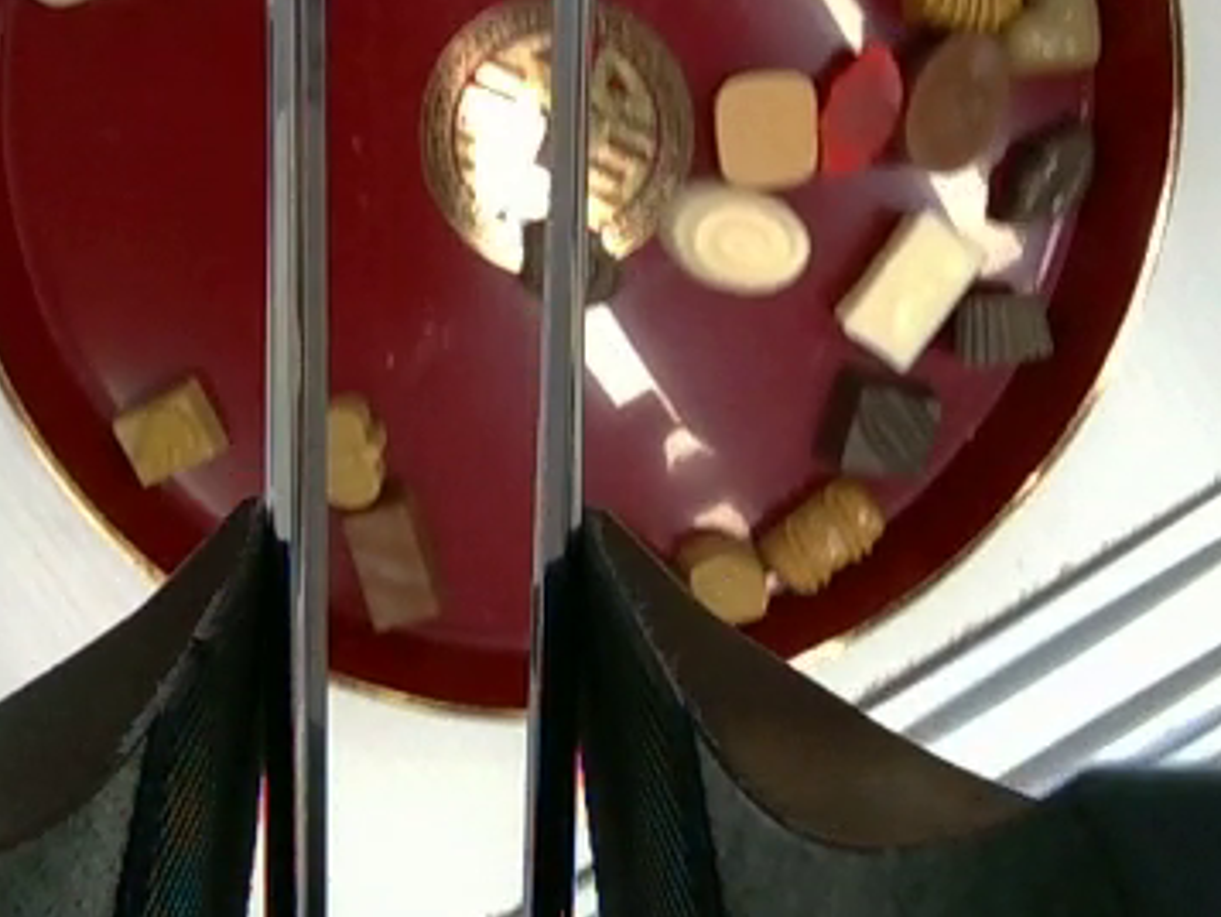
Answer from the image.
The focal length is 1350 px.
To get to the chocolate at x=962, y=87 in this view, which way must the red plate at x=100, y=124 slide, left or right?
right

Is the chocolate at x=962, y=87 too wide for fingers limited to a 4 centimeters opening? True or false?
False.

